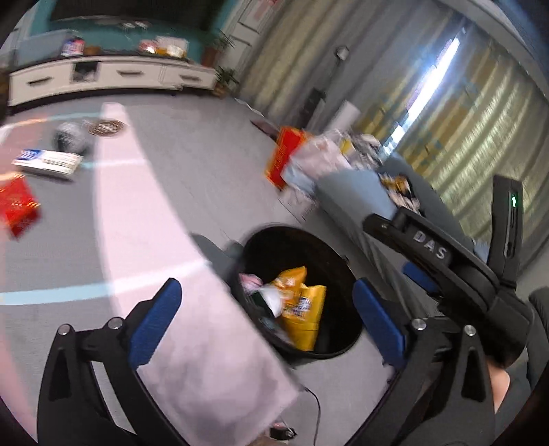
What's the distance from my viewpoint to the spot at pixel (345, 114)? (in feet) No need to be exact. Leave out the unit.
5
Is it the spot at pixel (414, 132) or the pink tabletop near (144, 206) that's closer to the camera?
pink tabletop near (144, 206)
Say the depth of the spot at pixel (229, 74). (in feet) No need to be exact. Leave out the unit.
7
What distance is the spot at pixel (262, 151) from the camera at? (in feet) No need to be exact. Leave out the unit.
5
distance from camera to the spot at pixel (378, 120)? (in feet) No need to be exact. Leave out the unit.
5
